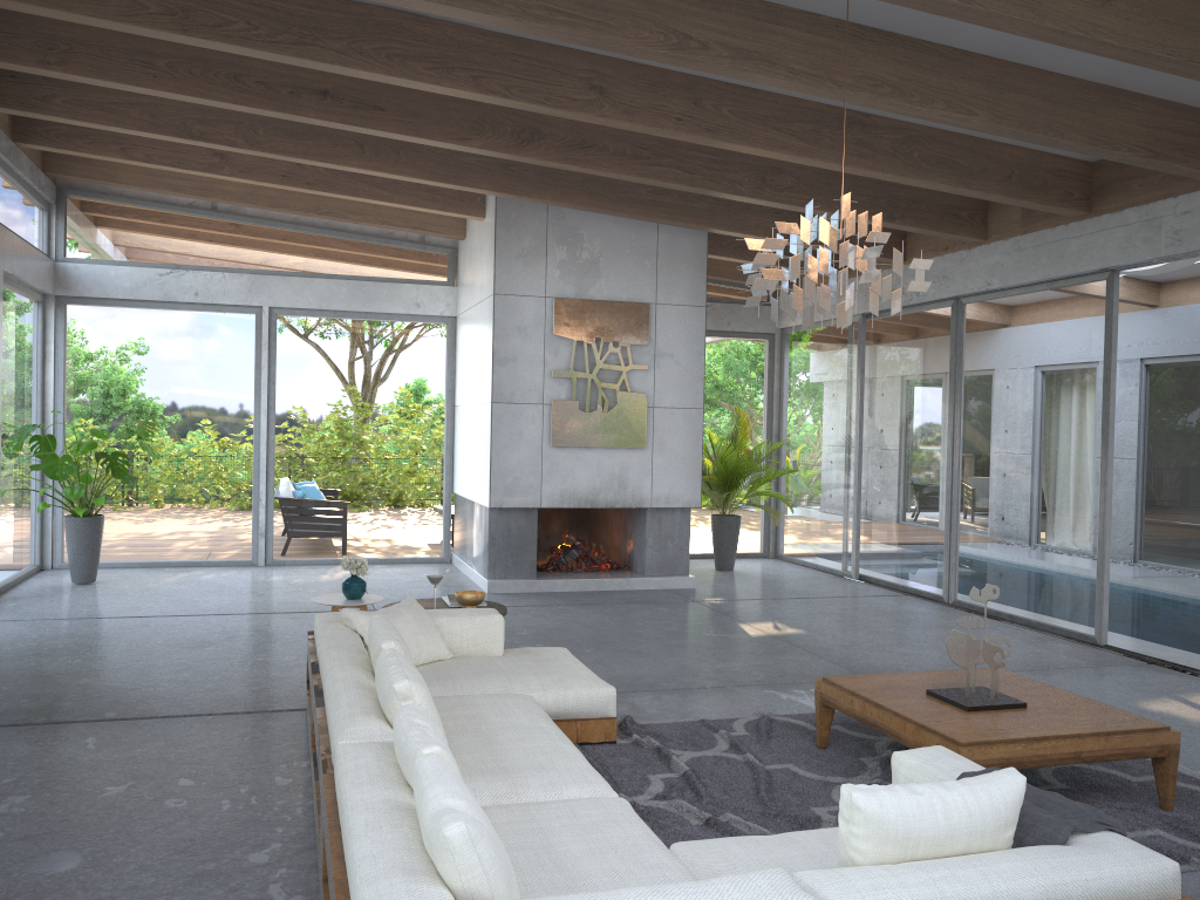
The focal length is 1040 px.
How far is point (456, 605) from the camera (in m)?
6.24
